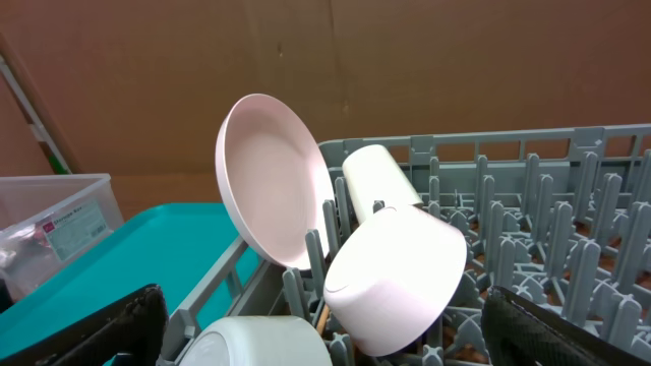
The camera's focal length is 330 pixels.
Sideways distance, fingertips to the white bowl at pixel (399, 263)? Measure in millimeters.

48 mm right

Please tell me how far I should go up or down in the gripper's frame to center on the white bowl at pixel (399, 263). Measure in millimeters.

62 mm down

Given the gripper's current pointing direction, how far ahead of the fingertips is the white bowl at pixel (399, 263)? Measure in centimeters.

9.6 cm

